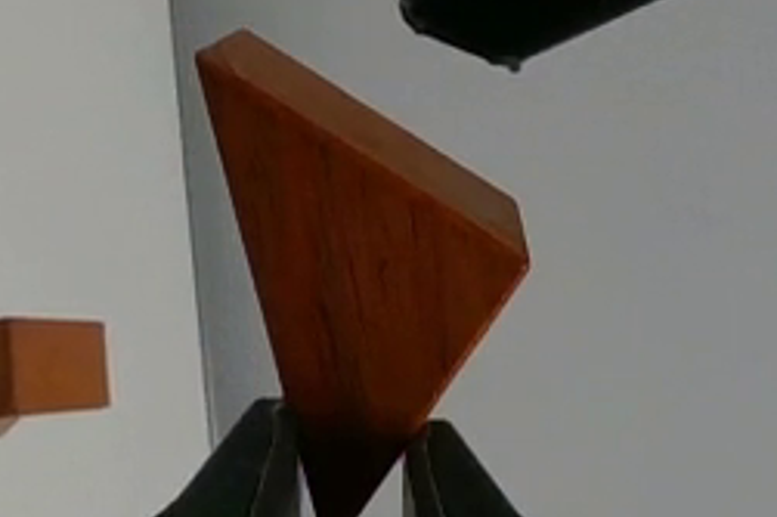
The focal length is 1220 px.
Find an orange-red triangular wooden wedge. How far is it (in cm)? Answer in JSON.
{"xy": [385, 252], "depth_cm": 12.9}
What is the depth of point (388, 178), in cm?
12.6
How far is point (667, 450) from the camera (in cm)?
69.1
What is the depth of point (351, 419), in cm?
13.7
